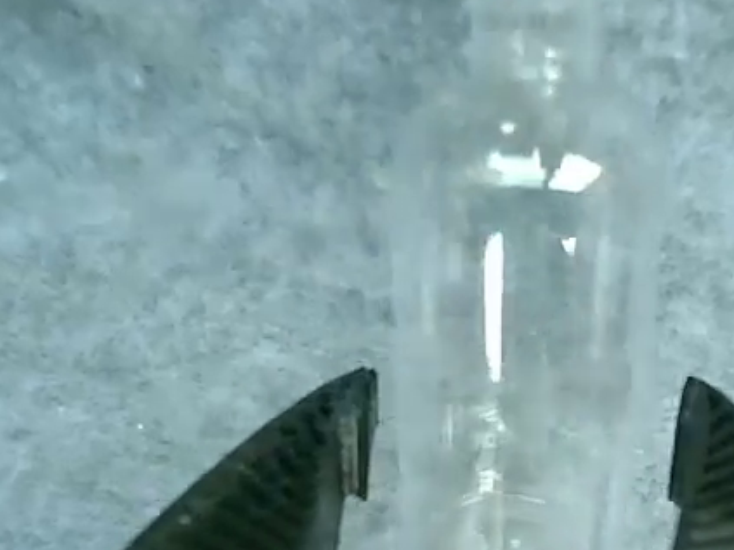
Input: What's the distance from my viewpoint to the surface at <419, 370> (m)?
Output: roughly 0.152 meters
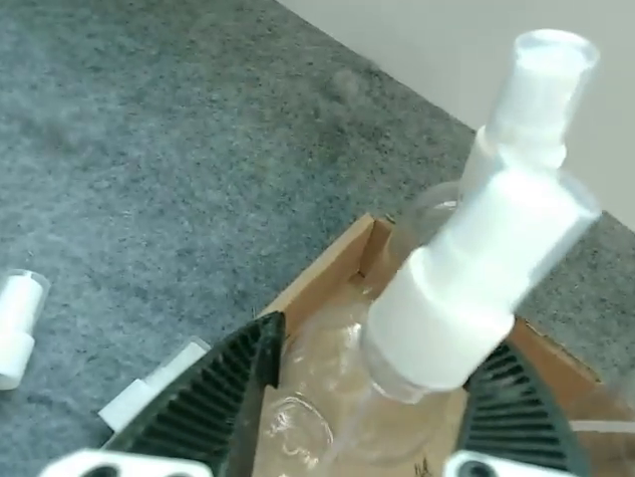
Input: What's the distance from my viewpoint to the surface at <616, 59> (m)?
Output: roughly 0.238 meters
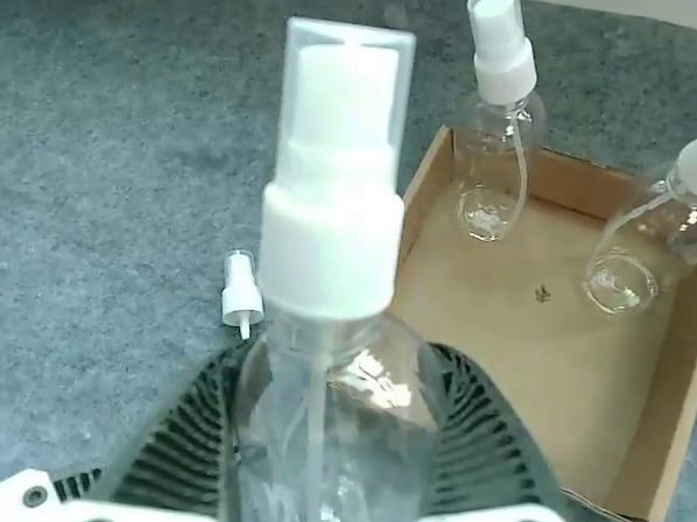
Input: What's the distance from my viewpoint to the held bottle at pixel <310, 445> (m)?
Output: roughly 0.098 meters
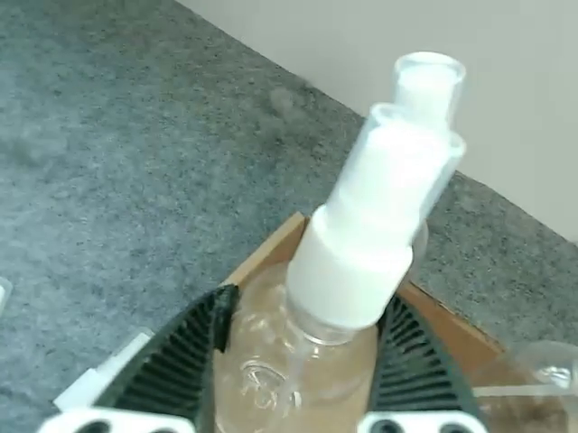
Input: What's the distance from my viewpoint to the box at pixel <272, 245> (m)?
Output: roughly 0.184 meters
